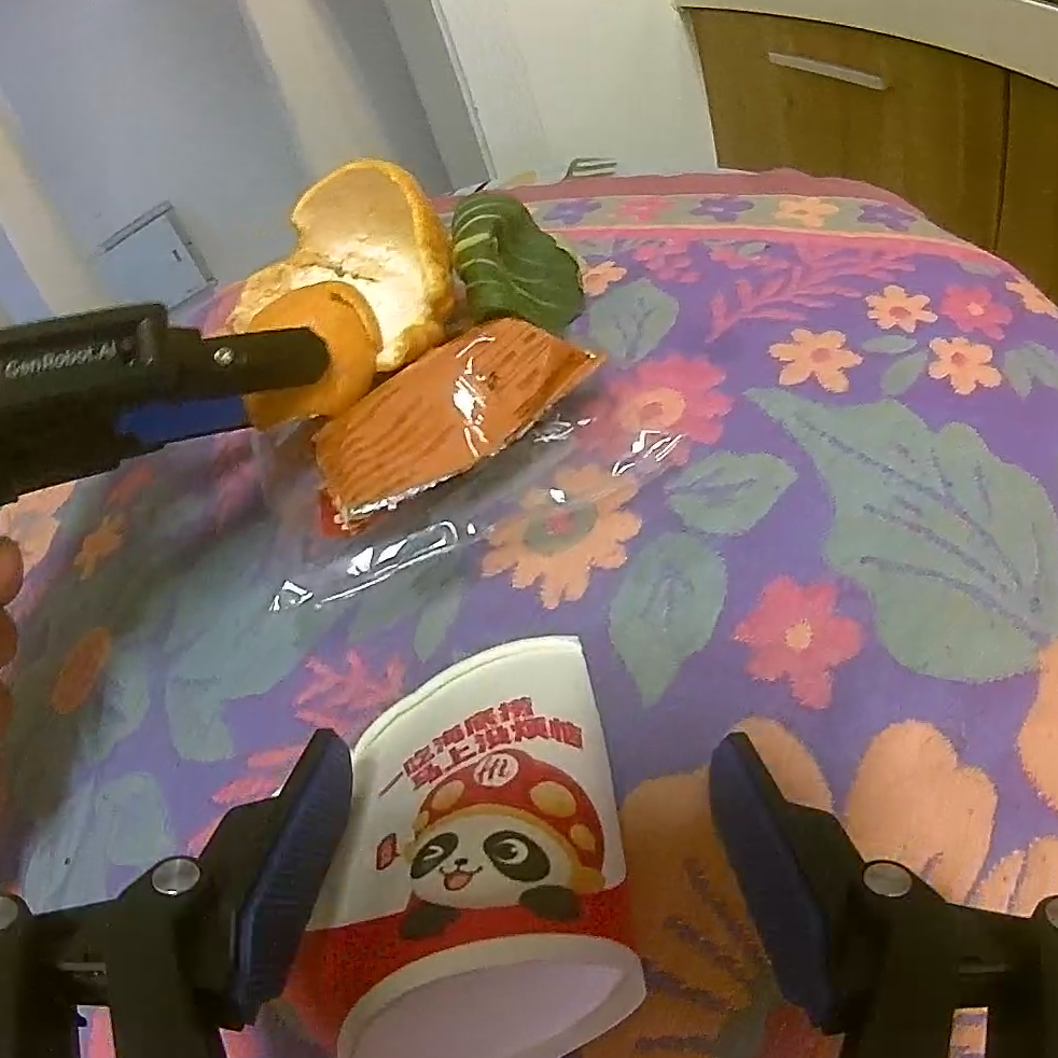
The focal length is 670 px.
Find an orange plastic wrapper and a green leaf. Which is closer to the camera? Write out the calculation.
Orange plastic wrapper: at (470, 398), depth ≈ 17.6 cm
Green leaf: at (955, 543), depth ≈ 13.6 cm
Depths: 13.6 < 17.6
Answer: green leaf
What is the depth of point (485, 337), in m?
0.184
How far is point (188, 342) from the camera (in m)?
0.147
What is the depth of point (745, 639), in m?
0.140
